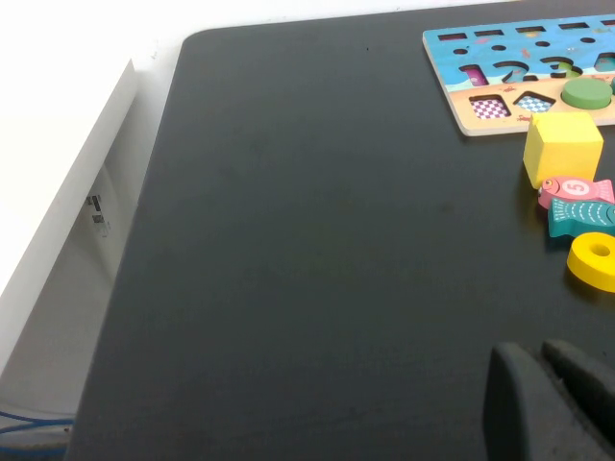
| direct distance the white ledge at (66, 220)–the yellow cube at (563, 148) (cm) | 35.2 |
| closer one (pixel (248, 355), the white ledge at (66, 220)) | pixel (248, 355) |
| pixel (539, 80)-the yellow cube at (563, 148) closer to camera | yellow cube at (563, 148) |
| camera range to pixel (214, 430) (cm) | 26.6 |
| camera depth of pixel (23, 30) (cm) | 64.1 |
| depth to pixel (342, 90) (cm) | 51.9 |
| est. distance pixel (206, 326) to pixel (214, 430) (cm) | 6.4 |
